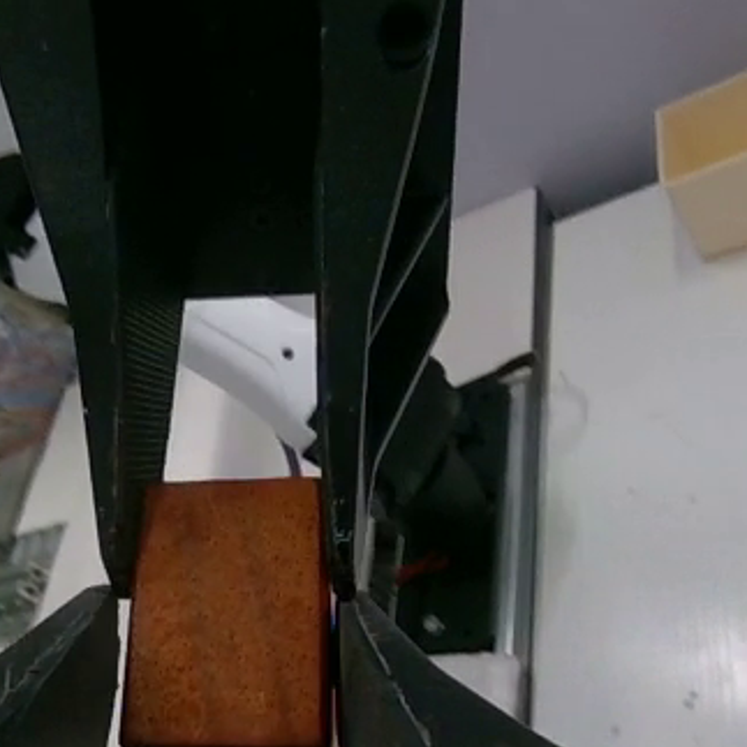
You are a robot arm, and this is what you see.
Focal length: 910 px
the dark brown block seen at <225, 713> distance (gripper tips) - 27 millimeters
